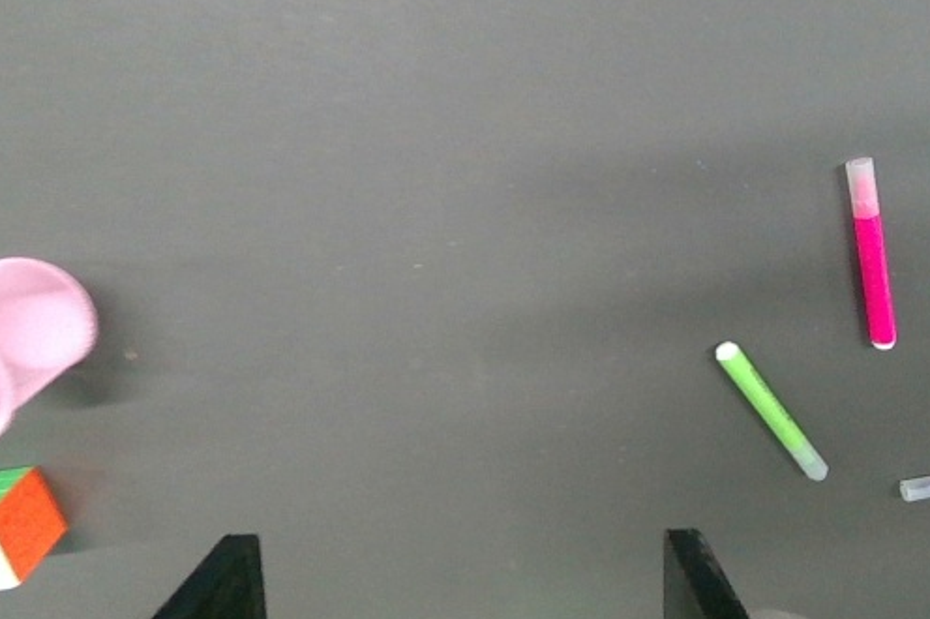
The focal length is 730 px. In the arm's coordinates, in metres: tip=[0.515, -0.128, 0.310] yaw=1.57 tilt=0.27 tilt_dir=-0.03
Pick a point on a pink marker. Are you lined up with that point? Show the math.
Pink marker: at (863, 186)
Going straight down, the gripper lands at: (497, 230)
Offset right in the picture ~ 0.225 m
Offset up in the picture ~ 0.025 m
Picture right, in the arm's axes = (cos(yaw), sin(yaw)) = (cos(1.57), sin(1.57)) = (0.001, 1.000)
Picture up, in the arm's axes = (-sin(yaw), cos(yaw)) = (-1.000, 0.001)
Move = offset right * picture right + offset up * picture up = 0.225 * (0.001, 1.000) + 0.025 * (-1.000, 0.001) = (-0.025, 0.225) m
Goal = tip + move = (0.515, -0.128) + (-0.025, 0.225) = (0.490, 0.097) m
Length of the move = sqrt((-0.025)**2 + 0.225**2) = 0.226 m
Lined up (within 0.02 m)? 0.226 >= 0.02, so no
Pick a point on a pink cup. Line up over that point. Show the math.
Pink cup: at (8, 327)
Going straight down, the gripper lands at: (497, 230)
Offset right in the picture ~ -0.279 m
Offset up in the picture ~ -0.033 m
Picture right, in the arm's axes = (cos(yaw), sin(yaw)) = (cos(1.57), sin(1.57)) = (0.001, 1.000)
Picture up, in the arm's axes = (-sin(yaw), cos(yaw)) = (-1.000, 0.001)
Move = offset right * picture right + offset up * picture up = -0.279 * (0.001, 1.000) + (-0.033) * (-1.000, 0.001) = (0.033, -0.279) m
Goal = tip + move = (0.515, -0.128) + (0.033, -0.279) = (0.548, -0.407) m
Length of the move = sqrt(0.033**2 + (-0.279)**2) = 0.281 m
Lined up already (within 0.02 m)? 0.281 >= 0.02, so no
